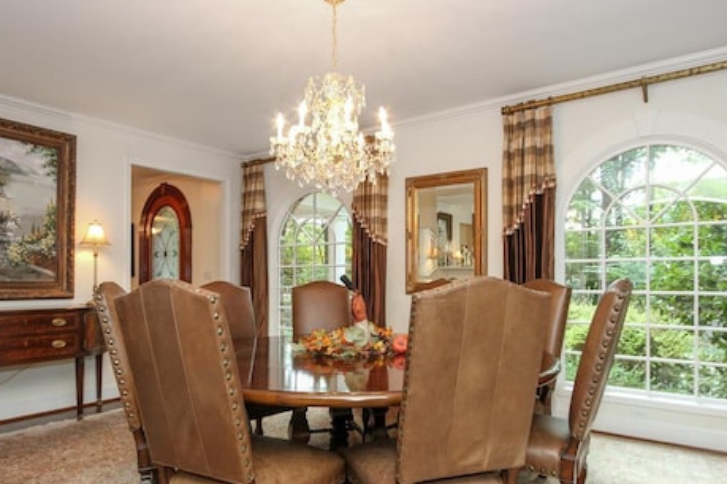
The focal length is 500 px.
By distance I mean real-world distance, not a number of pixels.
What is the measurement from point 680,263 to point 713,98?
107 centimetres

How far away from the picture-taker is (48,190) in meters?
4.20

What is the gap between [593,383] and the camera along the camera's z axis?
6.07 ft

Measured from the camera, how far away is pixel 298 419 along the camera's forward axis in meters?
2.65

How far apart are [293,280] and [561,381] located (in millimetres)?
2930

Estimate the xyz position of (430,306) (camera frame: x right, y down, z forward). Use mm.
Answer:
(187, 183, 1414)

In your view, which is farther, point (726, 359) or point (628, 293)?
point (726, 359)

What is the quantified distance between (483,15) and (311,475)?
2.45 m

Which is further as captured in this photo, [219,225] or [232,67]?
[219,225]

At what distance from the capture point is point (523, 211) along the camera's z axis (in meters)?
3.85

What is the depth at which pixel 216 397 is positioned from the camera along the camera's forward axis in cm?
146

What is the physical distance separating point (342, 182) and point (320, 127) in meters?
0.38

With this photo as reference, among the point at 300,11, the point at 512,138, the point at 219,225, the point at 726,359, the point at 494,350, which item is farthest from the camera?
the point at 219,225

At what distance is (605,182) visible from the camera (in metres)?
3.72

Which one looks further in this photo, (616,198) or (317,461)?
(616,198)

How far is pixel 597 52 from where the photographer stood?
3.31 meters

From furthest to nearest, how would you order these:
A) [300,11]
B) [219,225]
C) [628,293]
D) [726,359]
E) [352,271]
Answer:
1. [219,225]
2. [352,271]
3. [726,359]
4. [300,11]
5. [628,293]

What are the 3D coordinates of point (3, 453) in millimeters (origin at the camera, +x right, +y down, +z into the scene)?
(-2288, 1347, 3095)

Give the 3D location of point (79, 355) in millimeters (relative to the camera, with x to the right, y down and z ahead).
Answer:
(-2238, 897, 3899)

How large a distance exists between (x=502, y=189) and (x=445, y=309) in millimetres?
2757

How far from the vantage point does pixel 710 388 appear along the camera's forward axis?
3.27 m

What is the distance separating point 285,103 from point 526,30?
6.40 feet

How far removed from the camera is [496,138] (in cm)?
415
